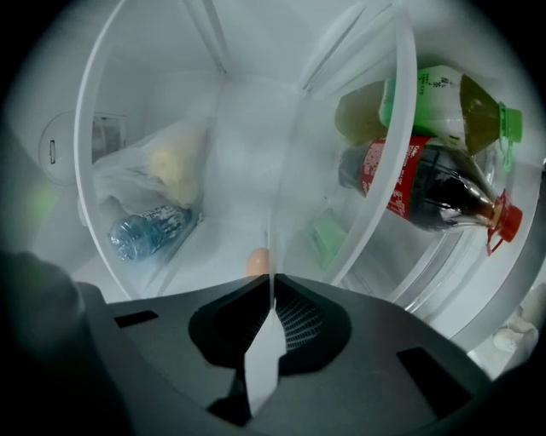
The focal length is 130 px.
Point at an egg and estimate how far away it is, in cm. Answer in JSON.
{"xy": [258, 261], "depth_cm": 14.0}
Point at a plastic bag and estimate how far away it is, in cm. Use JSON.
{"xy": [171, 167], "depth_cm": 18.1}
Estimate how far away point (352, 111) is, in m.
0.171
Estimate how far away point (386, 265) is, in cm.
28.3
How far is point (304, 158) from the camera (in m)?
0.303
